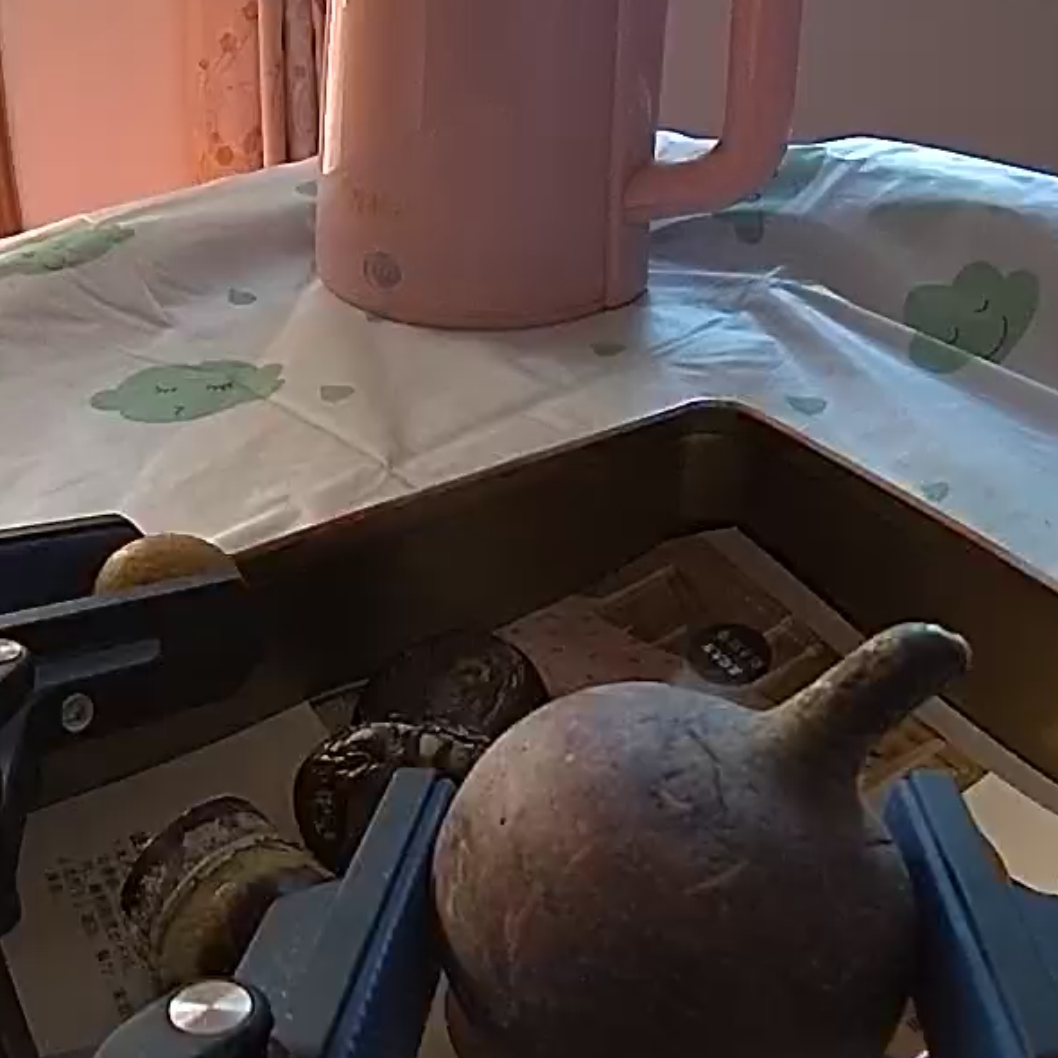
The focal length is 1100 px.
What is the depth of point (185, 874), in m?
0.151
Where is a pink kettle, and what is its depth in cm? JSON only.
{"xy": [495, 185], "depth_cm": 38.4}
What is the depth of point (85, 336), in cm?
37.3
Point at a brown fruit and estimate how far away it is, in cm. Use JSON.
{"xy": [666, 883], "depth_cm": 8.6}
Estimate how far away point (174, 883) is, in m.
0.150
